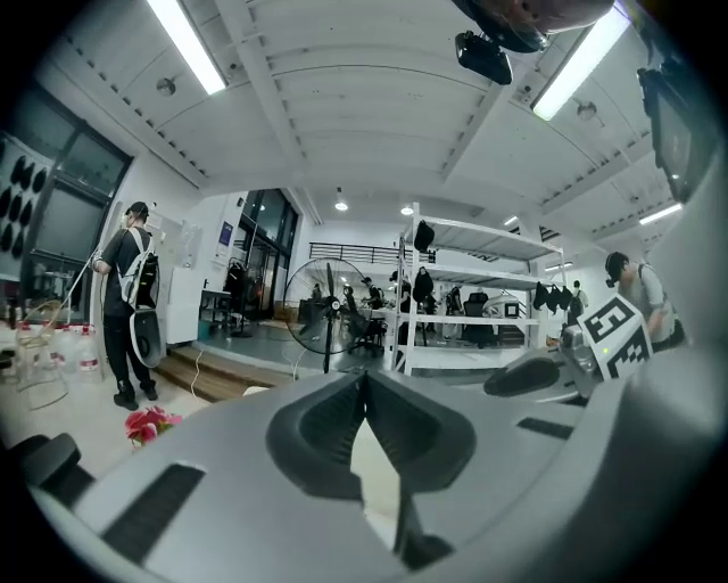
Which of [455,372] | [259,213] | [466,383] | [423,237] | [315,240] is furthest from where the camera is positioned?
[315,240]

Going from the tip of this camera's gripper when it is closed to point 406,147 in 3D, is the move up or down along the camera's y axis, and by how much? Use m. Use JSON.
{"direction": "up", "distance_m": 1.681}

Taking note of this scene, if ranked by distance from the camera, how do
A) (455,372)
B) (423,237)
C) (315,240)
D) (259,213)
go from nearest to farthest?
(423,237)
(455,372)
(259,213)
(315,240)

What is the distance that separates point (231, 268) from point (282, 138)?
2.898 metres

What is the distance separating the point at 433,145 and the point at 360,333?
2.165 meters

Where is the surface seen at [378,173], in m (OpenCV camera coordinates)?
(0.201, -1.482, 1.982)

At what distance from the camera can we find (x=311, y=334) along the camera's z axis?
4.155 ft

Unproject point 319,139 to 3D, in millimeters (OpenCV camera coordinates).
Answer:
(-504, -1718, 1589)

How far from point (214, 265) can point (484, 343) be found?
4.808 metres

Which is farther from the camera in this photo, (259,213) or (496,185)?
(259,213)

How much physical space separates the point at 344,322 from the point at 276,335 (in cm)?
251.7

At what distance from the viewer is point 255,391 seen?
1.481 ft

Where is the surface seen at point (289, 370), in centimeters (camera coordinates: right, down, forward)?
(-84.8, 96.0, 179.3)

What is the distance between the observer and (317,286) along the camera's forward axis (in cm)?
133.6

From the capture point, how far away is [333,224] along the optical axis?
763.4 centimetres

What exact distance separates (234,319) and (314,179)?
335.6cm

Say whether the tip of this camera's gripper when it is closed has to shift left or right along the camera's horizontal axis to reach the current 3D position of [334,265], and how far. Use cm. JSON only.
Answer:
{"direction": "left", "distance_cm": 23.6}

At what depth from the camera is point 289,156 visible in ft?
5.315

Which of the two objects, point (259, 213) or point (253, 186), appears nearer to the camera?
point (253, 186)

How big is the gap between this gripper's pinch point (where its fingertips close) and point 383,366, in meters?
2.281

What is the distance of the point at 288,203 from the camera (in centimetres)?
592.9

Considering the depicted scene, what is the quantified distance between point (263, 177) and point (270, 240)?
127.39 inches

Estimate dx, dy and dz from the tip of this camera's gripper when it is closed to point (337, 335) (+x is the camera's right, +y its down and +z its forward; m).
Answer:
(-0.221, 0.343, 1.287)

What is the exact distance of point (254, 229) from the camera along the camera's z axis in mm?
4038

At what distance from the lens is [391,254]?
7545 mm

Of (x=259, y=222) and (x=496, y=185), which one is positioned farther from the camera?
(x=259, y=222)

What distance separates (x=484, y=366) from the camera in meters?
1.198
